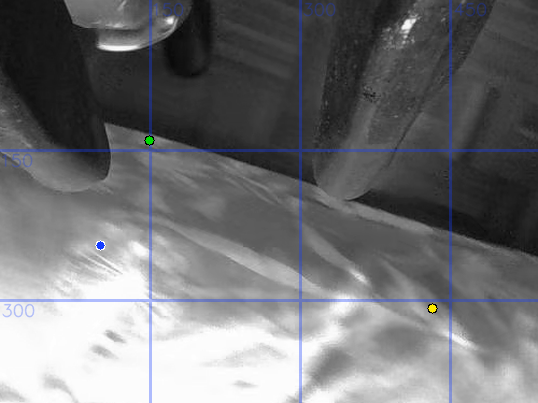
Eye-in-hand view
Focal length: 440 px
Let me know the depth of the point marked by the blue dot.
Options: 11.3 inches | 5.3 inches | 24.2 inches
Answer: 11.3 inches
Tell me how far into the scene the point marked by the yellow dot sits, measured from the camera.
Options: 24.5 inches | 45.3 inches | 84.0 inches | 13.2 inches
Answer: 13.2 inches
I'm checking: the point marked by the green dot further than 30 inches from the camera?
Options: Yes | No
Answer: No
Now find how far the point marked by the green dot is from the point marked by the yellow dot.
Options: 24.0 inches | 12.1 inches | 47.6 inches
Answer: 12.1 inches
